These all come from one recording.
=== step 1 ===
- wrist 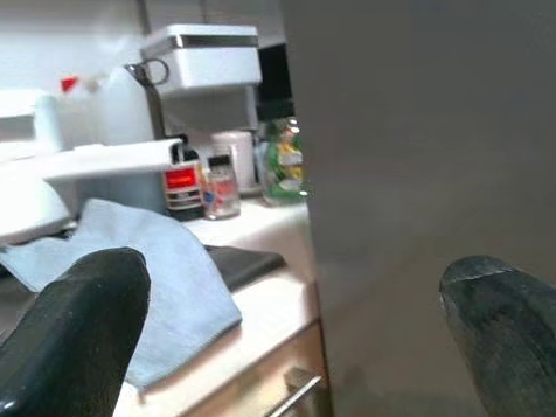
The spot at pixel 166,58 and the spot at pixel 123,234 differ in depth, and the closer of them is the spot at pixel 123,234.
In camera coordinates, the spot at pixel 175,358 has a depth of 34.1 cm.
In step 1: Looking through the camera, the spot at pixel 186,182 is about 76.6 cm away.
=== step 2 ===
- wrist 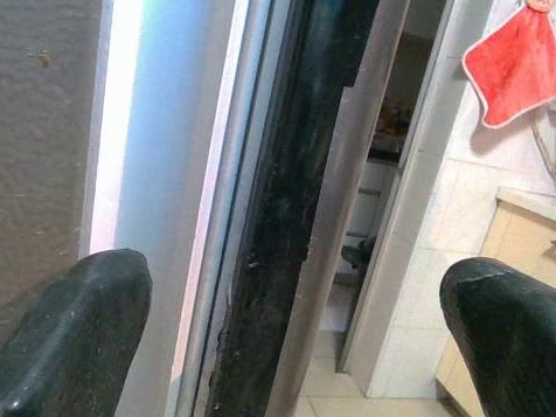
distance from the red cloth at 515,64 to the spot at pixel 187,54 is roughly 120.7 cm
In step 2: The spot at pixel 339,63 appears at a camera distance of 9.9 cm.
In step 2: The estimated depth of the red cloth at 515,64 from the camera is 112.2 cm.
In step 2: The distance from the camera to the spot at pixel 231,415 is 12.5 cm.
